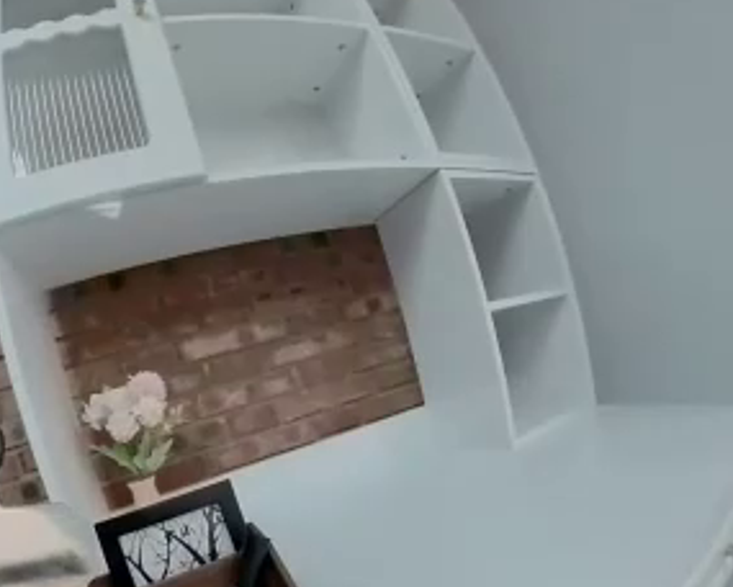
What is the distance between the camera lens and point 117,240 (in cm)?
54.4

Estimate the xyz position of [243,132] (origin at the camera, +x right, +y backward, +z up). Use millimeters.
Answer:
(-250, -846, 362)

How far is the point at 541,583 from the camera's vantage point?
279mm

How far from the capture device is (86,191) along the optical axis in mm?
419

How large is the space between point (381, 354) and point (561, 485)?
526mm

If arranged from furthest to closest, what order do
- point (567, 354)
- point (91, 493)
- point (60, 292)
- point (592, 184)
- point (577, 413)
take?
point (592, 184), point (567, 354), point (577, 413), point (60, 292), point (91, 493)

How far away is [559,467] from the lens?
0.532 m

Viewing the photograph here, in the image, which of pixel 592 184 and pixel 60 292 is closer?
pixel 60 292

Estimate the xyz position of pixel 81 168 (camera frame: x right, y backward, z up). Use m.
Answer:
(-0.341, -0.425, 0.184)

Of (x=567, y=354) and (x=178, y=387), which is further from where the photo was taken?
(x=567, y=354)

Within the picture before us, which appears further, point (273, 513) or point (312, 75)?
point (312, 75)

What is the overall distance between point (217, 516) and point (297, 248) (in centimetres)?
71.0

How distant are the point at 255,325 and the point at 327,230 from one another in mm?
295

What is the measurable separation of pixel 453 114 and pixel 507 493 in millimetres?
873

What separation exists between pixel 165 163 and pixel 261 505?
542 millimetres

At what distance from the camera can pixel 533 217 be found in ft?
2.931

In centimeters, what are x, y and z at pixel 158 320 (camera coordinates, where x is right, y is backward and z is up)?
(-40.5, -70.2, -3.5)

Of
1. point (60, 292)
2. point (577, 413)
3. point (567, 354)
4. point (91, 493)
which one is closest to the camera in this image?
point (91, 493)

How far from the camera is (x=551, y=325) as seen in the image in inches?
34.87

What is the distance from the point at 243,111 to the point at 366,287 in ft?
1.589

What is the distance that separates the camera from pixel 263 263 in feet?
2.780

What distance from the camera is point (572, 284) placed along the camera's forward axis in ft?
2.766

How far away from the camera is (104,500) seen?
494mm
